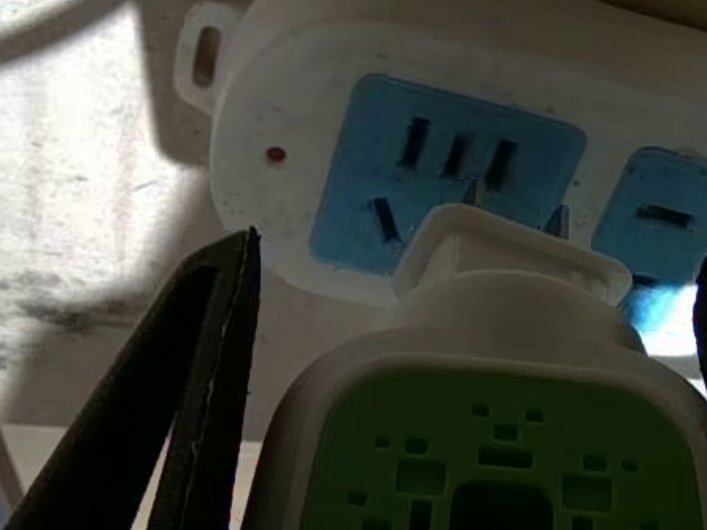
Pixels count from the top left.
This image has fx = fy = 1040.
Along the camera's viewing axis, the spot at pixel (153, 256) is 8.0 in out.
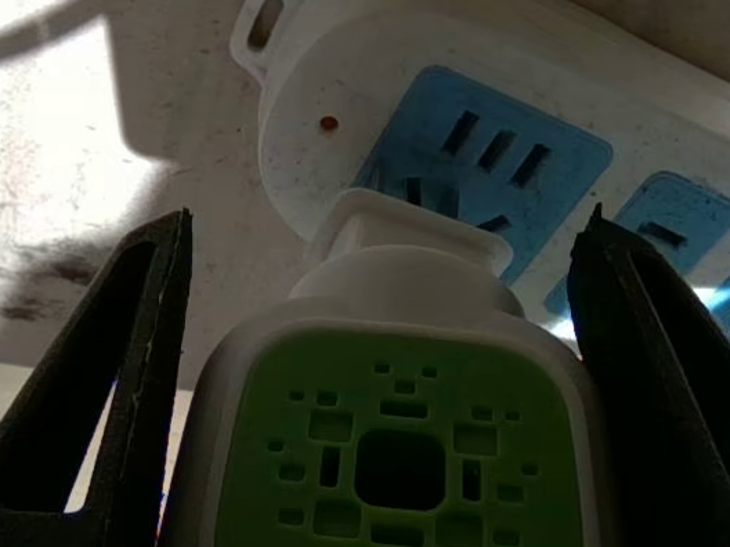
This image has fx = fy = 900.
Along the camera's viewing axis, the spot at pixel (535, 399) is 3.6 in out.
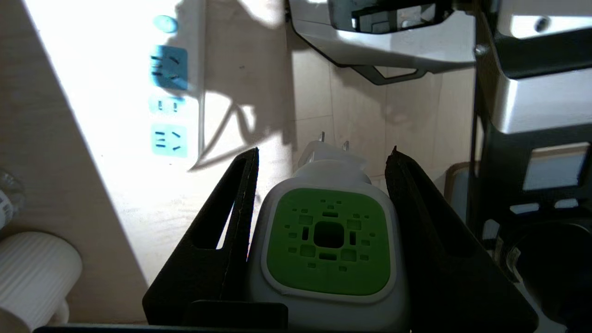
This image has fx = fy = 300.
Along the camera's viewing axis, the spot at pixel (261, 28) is 10.4 in out.
